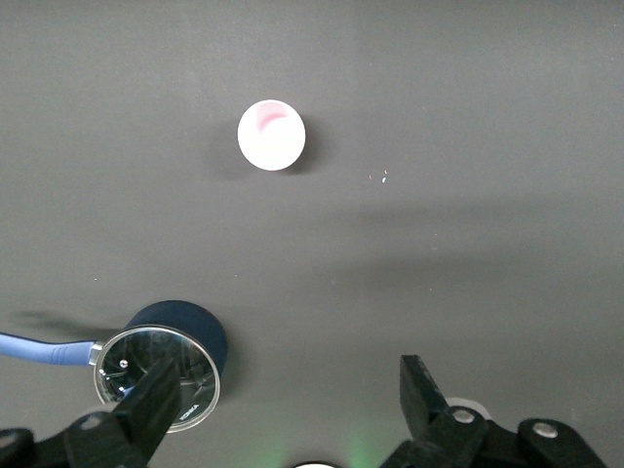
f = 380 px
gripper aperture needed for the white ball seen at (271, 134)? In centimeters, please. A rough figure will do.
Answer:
About 8 cm across.
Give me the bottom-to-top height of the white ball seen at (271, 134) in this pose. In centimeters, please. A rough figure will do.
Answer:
It's 7 cm tall.
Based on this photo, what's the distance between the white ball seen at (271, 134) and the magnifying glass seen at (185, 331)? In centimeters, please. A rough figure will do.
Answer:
About 29 cm, straight-line.
